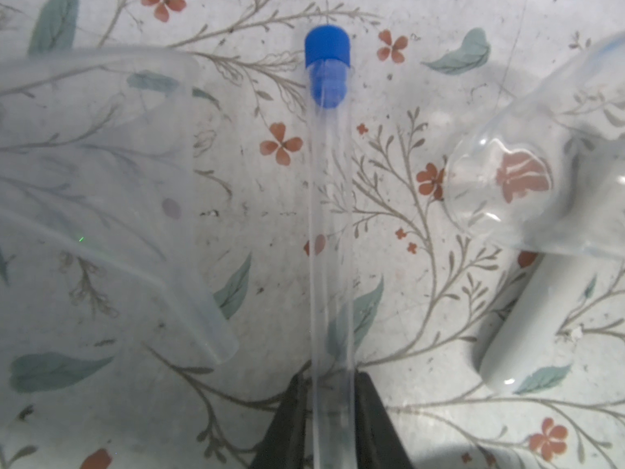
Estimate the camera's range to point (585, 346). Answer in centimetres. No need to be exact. 10
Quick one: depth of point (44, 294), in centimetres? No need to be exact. 10
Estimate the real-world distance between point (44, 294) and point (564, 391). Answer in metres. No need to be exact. 0.19
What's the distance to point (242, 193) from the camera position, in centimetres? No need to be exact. 10
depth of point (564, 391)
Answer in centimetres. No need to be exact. 10
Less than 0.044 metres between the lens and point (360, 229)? No.
